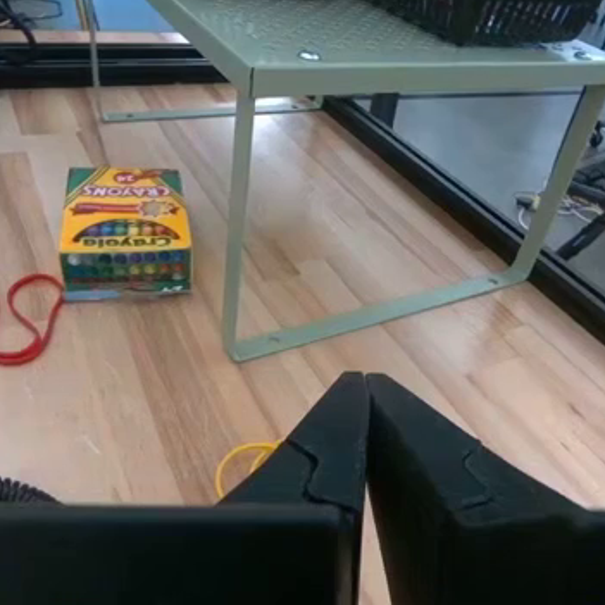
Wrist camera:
grip width for the crayon box @ 126,235:
7 centimeters
depth of the crayon box @ 126,235:
33 centimeters
